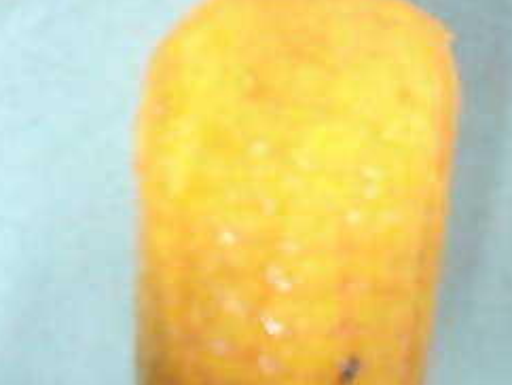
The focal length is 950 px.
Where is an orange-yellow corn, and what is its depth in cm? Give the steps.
Location: (303, 98)
Edge pixels: (140, 383), (422, 383)
Size in the image = 422 - 140 = 282 px
True size: about 2.9 cm
Distance from the camera = focal length * true size / size in the image = 950 * 2.9 / 282 = 9.8 cm
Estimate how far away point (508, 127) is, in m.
0.145
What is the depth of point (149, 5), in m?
0.142
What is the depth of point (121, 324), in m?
0.146
